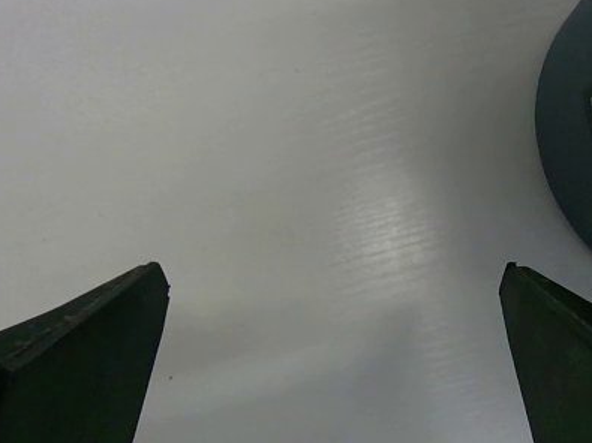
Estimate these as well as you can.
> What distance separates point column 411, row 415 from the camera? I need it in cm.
approx. 23.2 cm
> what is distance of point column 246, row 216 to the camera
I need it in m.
approx. 0.246 m
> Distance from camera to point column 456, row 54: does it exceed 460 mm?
nope
